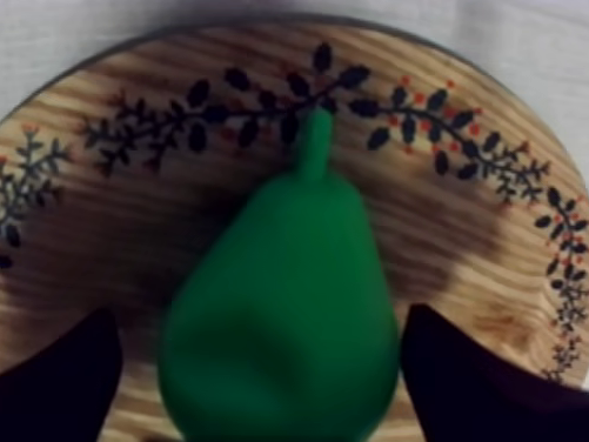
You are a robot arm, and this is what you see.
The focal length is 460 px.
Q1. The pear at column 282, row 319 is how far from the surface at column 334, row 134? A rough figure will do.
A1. Best guess: 6 centimetres.

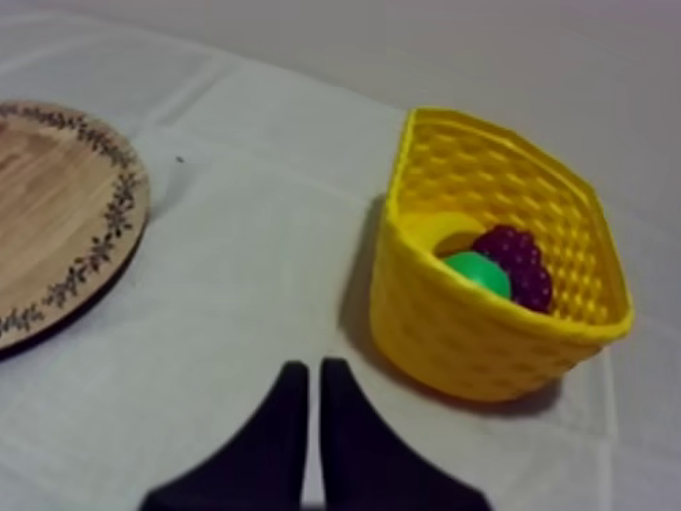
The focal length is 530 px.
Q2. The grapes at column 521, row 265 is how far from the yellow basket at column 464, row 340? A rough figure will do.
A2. Best guess: 13 centimetres.

